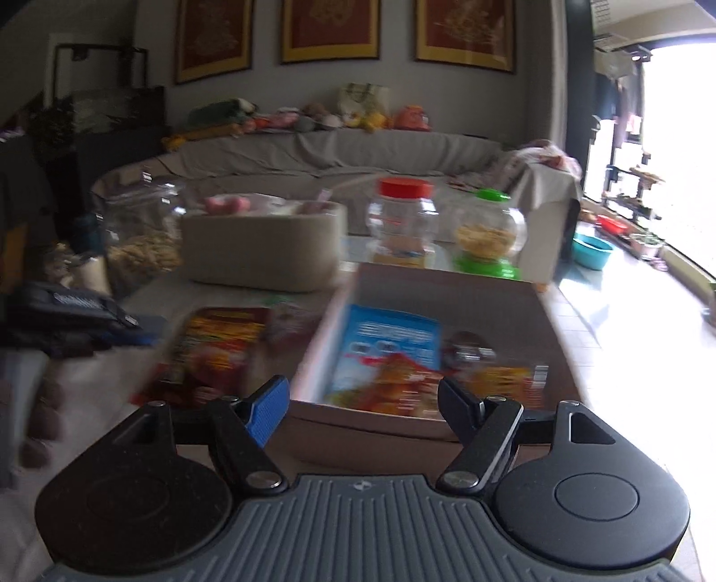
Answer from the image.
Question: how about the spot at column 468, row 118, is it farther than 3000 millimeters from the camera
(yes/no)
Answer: no

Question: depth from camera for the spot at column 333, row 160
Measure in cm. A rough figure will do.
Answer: 191 centimeters

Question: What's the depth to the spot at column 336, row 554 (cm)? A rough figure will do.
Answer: 4 centimeters

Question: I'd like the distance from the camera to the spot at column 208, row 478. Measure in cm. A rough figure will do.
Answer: 5 centimeters

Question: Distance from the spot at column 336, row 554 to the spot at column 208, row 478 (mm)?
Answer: 30 millimeters

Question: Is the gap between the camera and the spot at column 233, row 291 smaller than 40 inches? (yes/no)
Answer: yes

